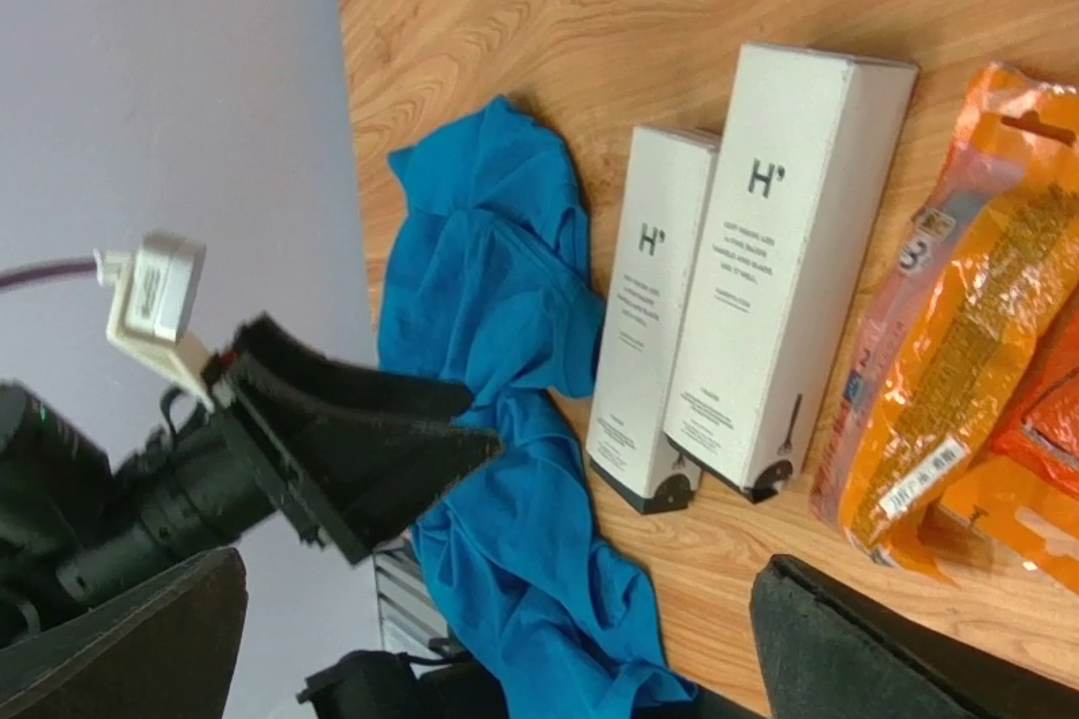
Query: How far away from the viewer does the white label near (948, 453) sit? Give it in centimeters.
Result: 28.0 centimeters
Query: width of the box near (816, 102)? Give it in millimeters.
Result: 62 millimeters
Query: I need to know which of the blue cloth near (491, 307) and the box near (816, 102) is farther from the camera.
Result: the blue cloth
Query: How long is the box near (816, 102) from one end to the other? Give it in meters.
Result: 0.165 meters
